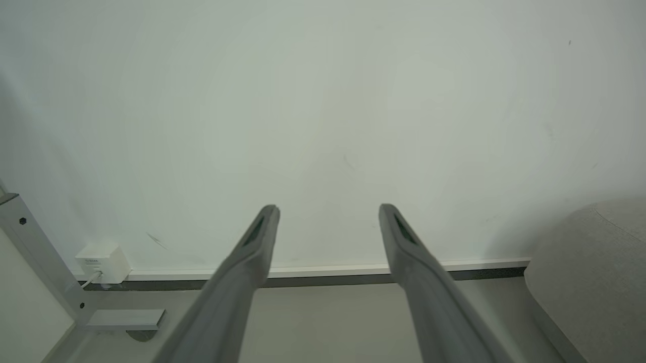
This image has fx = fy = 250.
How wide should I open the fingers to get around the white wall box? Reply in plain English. 4.0 in
